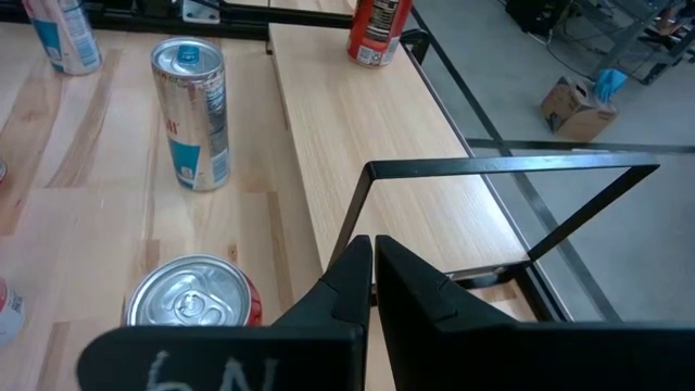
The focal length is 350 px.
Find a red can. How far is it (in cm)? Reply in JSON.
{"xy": [375, 30], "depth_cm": 44.2}
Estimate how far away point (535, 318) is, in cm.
33.7
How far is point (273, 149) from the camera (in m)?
0.407
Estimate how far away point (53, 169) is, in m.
0.330
